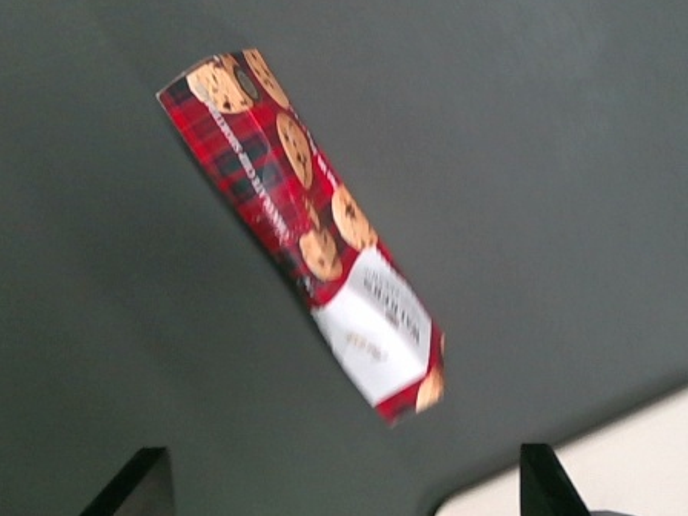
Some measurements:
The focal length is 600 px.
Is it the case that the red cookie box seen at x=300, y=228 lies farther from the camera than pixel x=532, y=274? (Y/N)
N.
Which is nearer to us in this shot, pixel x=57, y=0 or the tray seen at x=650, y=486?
pixel x=57, y=0
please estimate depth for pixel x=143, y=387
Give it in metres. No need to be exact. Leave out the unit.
0.47
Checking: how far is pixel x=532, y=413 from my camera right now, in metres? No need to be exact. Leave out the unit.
0.45
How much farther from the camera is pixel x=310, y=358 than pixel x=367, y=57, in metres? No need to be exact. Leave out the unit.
0.06
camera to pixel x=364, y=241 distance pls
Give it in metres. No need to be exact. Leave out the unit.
0.41
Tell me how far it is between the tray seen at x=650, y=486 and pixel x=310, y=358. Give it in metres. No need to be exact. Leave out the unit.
0.29
